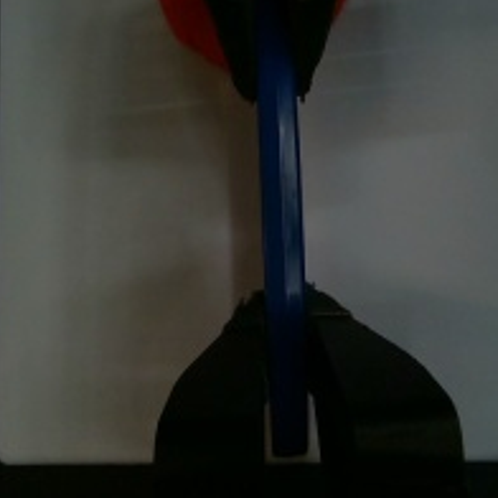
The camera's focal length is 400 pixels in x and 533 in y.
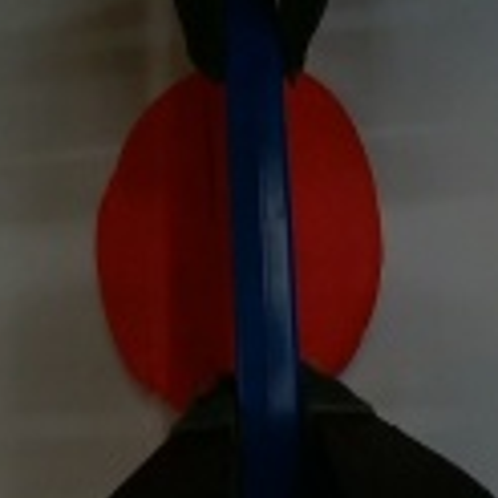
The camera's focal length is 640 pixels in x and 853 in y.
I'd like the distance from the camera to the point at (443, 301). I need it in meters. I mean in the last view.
The z-distance from the camera to the point at (443, 301) is 0.205 metres.
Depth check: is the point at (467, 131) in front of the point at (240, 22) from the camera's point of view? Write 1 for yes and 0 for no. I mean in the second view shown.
0
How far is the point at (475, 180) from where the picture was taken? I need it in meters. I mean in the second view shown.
The depth of the point at (475, 180) is 0.212 metres.
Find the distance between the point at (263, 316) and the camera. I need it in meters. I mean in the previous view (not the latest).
The z-distance from the camera to the point at (263, 316) is 0.113 metres.
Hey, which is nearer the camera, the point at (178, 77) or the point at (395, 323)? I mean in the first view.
Of the point at (178, 77) and the point at (395, 323), the lower depth value goes to the point at (395, 323).
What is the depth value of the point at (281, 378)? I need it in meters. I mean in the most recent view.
The camera is separated from the point at (281, 378) by 0.116 metres.
